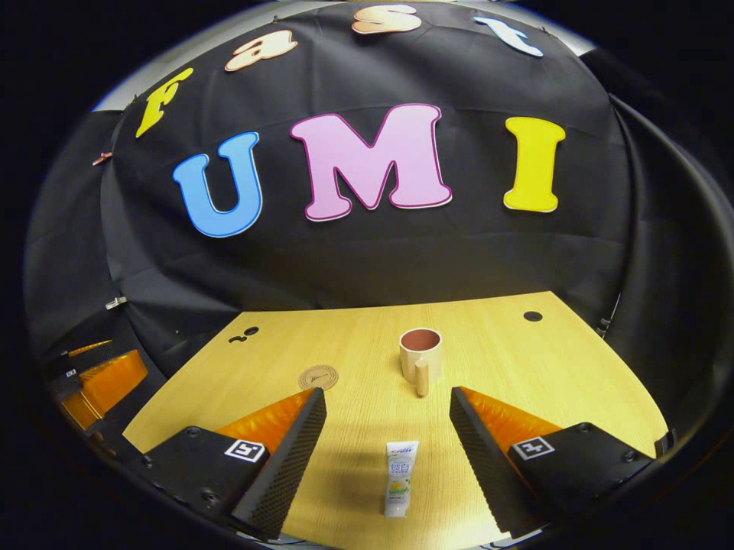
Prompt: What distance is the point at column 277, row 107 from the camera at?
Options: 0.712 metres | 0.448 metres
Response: 0.448 metres

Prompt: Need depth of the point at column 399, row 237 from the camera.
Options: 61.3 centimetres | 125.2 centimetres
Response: 61.3 centimetres

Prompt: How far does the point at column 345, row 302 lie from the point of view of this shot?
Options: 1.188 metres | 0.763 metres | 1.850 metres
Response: 0.763 metres

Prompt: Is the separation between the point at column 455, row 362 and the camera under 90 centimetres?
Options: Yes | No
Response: Yes

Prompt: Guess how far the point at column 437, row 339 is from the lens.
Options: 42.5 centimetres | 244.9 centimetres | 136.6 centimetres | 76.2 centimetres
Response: 42.5 centimetres

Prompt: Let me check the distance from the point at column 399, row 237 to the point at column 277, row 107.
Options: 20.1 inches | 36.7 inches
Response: 20.1 inches

